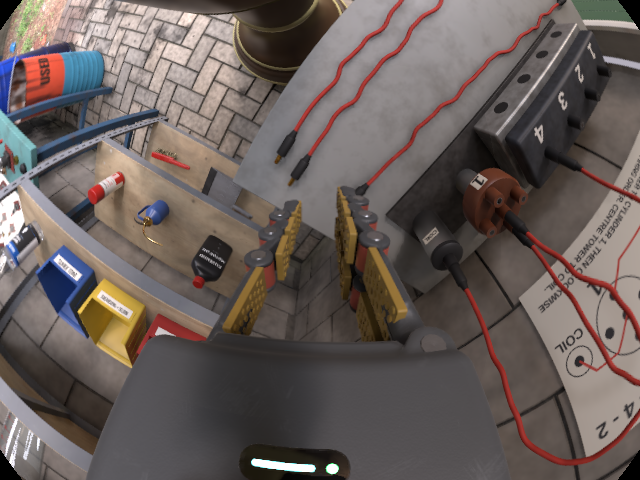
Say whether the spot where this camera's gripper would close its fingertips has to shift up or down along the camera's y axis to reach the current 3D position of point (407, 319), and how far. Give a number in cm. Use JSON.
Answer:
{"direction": "down", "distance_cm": 3.8}

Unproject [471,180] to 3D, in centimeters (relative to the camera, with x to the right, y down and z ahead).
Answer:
(23.4, -9.2, 29.5)

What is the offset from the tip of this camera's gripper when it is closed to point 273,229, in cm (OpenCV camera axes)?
(-2.6, 0.7, -3.5)

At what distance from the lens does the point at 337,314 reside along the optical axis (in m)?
0.87

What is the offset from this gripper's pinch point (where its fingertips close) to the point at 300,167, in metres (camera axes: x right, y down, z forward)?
(-0.029, -0.102, 0.184)

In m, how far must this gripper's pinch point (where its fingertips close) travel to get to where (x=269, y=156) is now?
0.24

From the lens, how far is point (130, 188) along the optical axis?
0.71 m

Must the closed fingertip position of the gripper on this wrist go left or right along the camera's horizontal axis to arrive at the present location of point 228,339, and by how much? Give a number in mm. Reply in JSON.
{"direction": "left", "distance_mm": 23}

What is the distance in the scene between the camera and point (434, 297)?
51.6 centimetres

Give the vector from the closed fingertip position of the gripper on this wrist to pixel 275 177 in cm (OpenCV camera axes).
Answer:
(-7.5, -9.4, 21.1)

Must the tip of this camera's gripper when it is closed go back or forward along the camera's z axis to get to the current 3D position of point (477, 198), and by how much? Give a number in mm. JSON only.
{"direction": "forward", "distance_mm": 98}

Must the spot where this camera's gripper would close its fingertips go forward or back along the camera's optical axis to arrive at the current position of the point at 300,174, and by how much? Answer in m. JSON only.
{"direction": "forward", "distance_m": 0.193}

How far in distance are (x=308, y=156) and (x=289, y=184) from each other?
0.191 feet

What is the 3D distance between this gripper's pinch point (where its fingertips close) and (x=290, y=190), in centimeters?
24.2

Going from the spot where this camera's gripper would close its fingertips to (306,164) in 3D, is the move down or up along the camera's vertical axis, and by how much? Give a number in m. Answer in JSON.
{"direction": "up", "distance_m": 0.106}

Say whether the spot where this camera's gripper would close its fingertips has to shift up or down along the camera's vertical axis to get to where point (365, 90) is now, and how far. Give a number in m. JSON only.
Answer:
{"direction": "up", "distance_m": 0.213}

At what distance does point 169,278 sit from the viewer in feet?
2.98

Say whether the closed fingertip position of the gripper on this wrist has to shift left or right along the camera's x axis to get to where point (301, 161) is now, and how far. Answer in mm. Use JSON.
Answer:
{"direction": "left", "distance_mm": 28}
